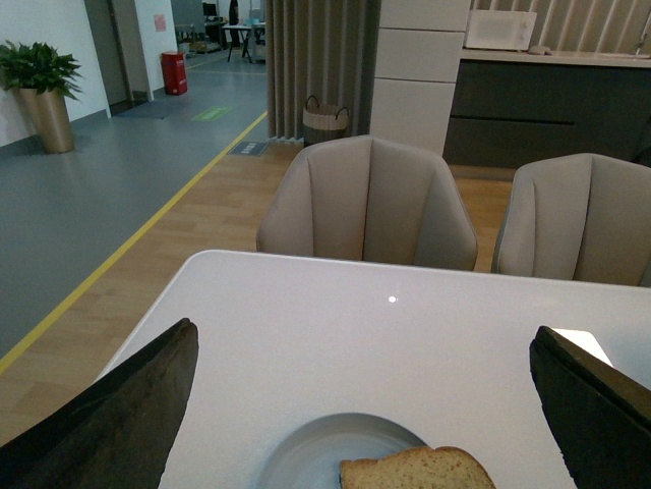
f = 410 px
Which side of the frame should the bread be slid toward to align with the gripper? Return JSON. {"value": "left"}
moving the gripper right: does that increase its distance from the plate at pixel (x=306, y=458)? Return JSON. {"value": true}
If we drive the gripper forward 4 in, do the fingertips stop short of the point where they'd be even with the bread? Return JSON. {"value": true}
